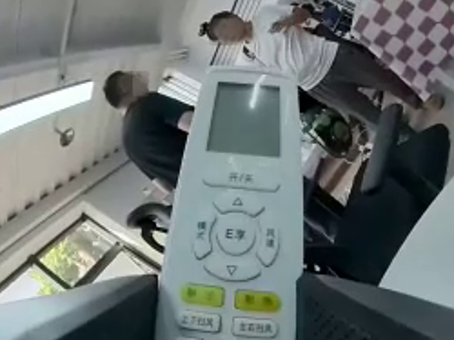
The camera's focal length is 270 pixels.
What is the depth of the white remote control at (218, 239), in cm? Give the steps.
Physical size ≈ 4.8 cm
Opposite edges: (168, 234), (302, 248)
Size in the image = √((302 - 168)² + (248 - 234)²) = 135 px
Depth = focal length × physical size / size in the image = 270 × 4.8 / 135 = 9.6 cm
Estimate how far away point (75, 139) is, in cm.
301.6
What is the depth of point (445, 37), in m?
1.043
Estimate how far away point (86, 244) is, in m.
3.083
